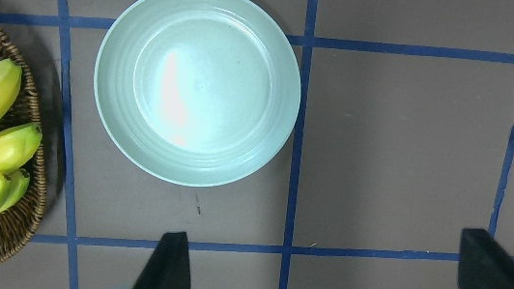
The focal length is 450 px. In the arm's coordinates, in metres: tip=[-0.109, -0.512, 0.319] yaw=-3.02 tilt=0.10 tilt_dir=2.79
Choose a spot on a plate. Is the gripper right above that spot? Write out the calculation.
Plate: pixel (198, 77)
Spot straight below the gripper: (282, 93)
Gap right in the image: about -0.084 m
Gap up in the image: about 0.017 m
Image right, in the arm's axes = (cos(yaw), sin(yaw)) = (cos(-3.02), sin(-3.02)) = (-0.993, -0.121)
Image up, in the arm's axes = (-sin(yaw), cos(yaw)) = (0.121, -0.993)
Move = gap right * image right + gap up * image up = -0.084 * (-0.993, -0.121) + 0.017 * (0.121, -0.993) = (0.085, -0.007) m
Target = tip + move = (-0.109, -0.512) + (0.085, -0.007) = (-0.024, -0.519) m
Distance to move = sqrt(0.085^2 + (-0.007)^2) = 0.085 m
Lined up (within 0.02 m)? 0.085 >= 0.02, so no
